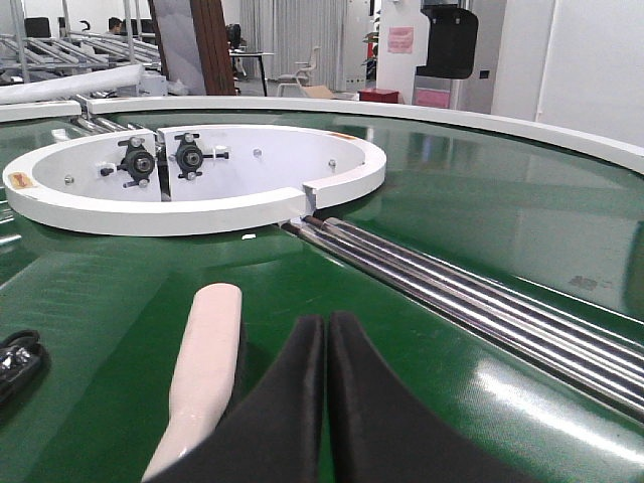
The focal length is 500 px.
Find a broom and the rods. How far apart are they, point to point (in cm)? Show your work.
Broom: pixel (206, 352), depth: about 31.8 cm
Rods: pixel (483, 296), depth: about 50.7 cm
Gap across the image: about 23.7 cm
Depth gap = 50.7 - 31.8 = 18.9 cm
Total distance = sqrt(gap across the image^2 + depth gap^2) = sqrt(23.7^2 + 18.9^2) = 30.3 cm
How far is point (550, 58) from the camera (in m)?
3.271
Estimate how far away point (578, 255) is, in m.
0.612
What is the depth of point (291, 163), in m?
1.136
